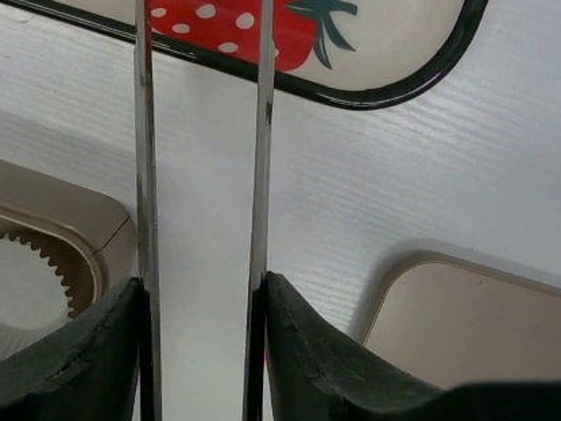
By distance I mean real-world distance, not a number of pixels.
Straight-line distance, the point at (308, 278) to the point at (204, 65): 10.7 centimetres.
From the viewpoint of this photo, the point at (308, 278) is 25.1 centimetres away.
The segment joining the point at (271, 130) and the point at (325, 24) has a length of 4.8 centimetres.
